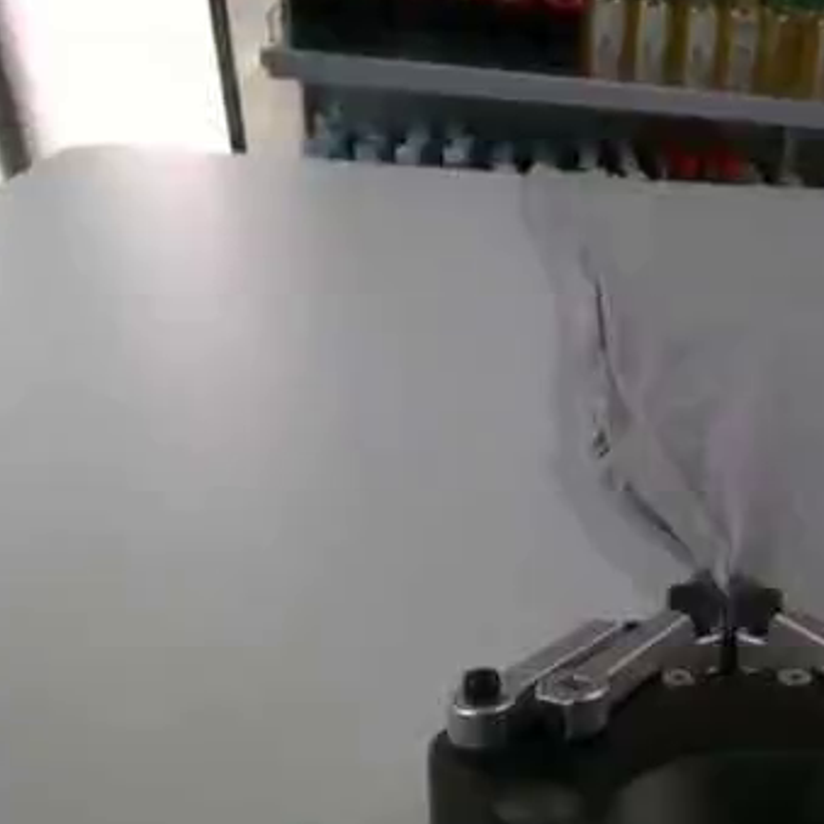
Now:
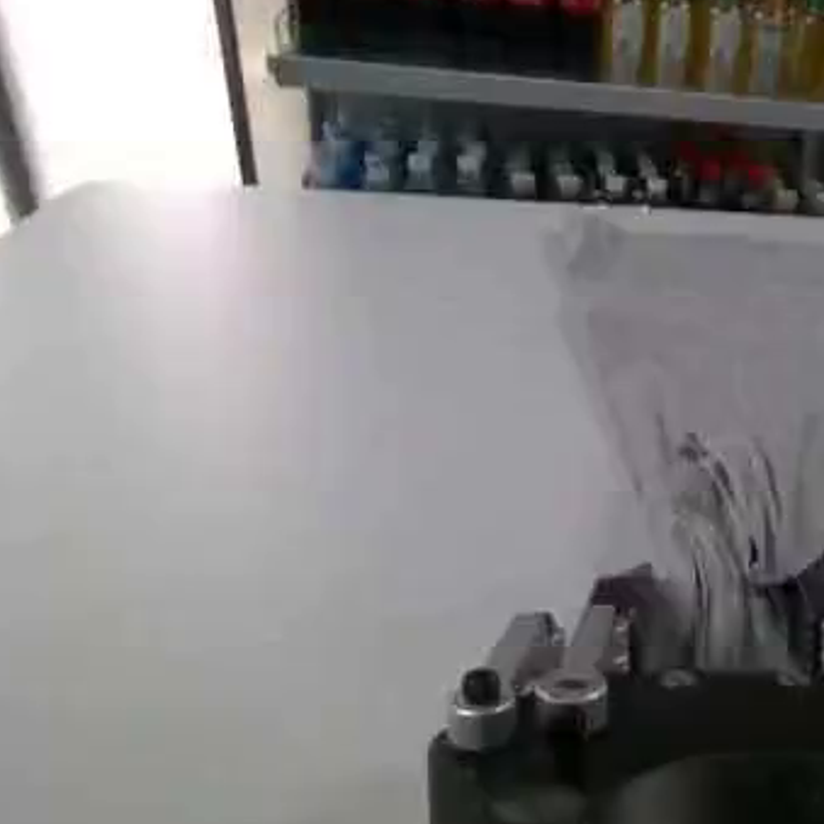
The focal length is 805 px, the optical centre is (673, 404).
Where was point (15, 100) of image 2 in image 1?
[18, 93]
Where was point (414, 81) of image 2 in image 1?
[402, 74]
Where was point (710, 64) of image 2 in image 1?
[690, 60]
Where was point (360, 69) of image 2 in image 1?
[350, 62]
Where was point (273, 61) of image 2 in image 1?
[266, 55]
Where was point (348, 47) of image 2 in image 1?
[339, 42]
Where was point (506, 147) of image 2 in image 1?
[492, 140]
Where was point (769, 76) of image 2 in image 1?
[746, 73]
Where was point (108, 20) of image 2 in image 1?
[108, 16]
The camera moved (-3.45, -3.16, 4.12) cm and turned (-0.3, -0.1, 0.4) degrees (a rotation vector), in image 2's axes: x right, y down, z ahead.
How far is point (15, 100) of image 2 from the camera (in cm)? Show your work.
Match in image 1: (18, 93)
Lens distortion: small
With the camera's turn undone = (18, 93) rotated by (0.3, 0.1, -0.4) degrees = (17, 93)
Disparity in y = 93 - 100 = -7 px, too small to triangulate
Depth by eye ~ 159.6 cm
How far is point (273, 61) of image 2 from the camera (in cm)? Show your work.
Match in image 1: (266, 55)
Lens distortion: small
With the camera's turn undone = (266, 55) rotated by (0.3, 0.1, -0.4) degrees = (264, 53)
Disparity in x = 264 - 273 = -9 px, too small to triangulate
Depth by eye ~ 107.5 cm
